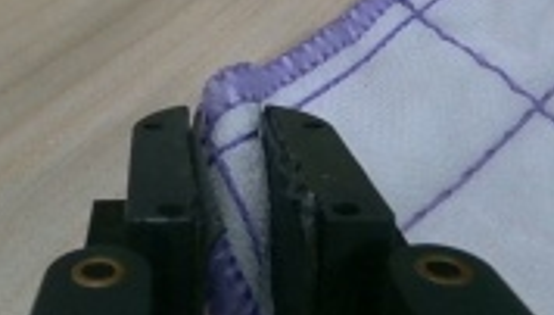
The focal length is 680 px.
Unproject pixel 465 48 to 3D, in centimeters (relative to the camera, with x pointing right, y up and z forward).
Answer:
(3.8, 2.3, 14.5)

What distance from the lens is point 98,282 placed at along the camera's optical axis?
0.07m

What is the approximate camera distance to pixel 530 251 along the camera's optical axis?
4.55 inches

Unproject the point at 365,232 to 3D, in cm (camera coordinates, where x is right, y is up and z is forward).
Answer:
(0.9, -0.8, 7.7)

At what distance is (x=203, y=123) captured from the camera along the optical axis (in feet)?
0.38

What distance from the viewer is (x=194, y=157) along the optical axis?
0.09 m

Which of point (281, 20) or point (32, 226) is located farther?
point (281, 20)

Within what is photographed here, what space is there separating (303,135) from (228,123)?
22mm

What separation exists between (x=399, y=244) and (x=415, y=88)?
62 millimetres

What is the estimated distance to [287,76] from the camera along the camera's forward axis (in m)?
0.13

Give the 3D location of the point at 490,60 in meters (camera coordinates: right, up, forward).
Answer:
(0.042, 0.020, 0.143)

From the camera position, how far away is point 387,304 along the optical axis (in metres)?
0.07

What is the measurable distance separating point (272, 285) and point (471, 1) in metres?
0.09

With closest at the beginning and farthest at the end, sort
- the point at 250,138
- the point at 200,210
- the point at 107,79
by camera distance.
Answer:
1. the point at 200,210
2. the point at 250,138
3. the point at 107,79

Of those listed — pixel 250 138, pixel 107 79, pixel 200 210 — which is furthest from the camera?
pixel 107 79

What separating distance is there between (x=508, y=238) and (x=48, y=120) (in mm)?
85

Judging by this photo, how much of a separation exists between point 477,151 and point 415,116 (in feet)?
0.04

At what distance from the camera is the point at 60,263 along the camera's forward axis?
0.07 metres

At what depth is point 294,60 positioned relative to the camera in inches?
5.21

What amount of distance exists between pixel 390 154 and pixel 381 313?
0.178 feet

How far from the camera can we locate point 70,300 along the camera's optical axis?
0.07m

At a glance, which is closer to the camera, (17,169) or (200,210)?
(200,210)
